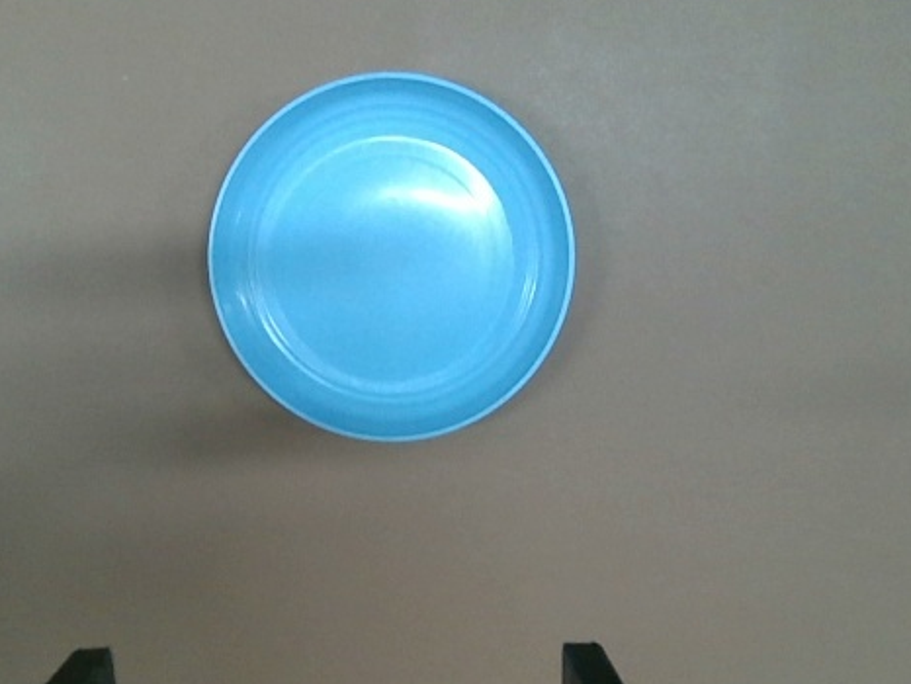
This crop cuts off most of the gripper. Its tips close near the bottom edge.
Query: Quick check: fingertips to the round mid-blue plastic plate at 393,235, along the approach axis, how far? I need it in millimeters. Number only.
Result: 272
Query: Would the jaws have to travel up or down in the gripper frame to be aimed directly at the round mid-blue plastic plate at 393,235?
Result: up
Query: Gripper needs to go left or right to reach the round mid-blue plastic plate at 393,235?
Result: right
